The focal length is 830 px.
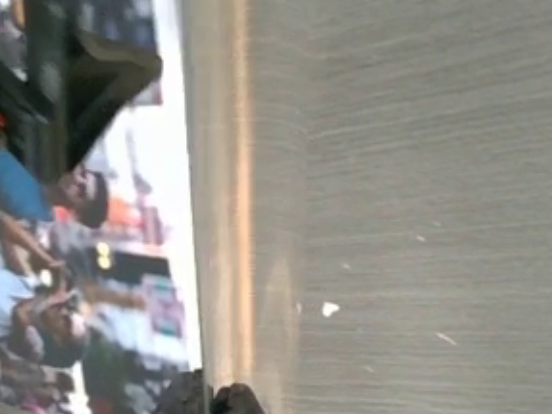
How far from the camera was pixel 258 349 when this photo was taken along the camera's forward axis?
1.554 feet

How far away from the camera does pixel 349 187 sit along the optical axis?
416mm

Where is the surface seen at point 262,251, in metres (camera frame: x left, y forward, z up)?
(0.008, 0.455, -0.025)

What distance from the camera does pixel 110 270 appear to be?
0.524 meters

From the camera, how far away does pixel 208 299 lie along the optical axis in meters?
0.482

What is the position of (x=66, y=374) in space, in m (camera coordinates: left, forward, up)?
(0.149, 0.578, -0.119)

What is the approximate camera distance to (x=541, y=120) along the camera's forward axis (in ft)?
1.172

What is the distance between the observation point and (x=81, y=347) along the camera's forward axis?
1.830 ft

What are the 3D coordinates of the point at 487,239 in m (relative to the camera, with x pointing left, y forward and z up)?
(-0.095, 0.382, -0.016)

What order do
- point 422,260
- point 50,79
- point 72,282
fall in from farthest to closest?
point 72,282, point 422,260, point 50,79

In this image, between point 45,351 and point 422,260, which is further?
point 45,351

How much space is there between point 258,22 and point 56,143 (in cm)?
13.3

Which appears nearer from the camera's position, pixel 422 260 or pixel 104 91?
pixel 104 91

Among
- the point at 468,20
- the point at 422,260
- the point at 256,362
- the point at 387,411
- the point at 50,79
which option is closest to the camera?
the point at 50,79

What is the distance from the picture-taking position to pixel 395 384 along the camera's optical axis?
0.427 metres

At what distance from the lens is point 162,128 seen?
0.470 m

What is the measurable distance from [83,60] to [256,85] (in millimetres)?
112

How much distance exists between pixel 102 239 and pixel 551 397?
0.922 ft

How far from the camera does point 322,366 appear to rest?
45.2 centimetres

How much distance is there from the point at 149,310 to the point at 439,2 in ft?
0.840

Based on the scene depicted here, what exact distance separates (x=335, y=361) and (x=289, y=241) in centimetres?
6.9

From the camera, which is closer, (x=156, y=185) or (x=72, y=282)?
(x=156, y=185)

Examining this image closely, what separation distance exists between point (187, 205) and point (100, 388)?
0.544 feet
